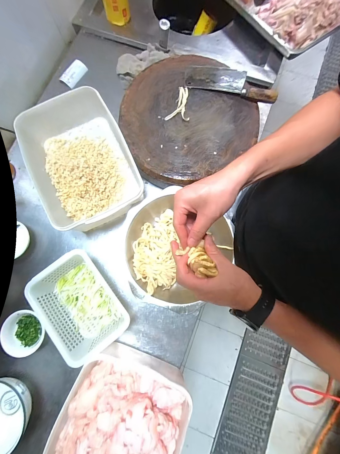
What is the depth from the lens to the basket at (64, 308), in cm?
53.2
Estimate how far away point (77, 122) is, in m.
0.528
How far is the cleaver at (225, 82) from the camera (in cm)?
57.8
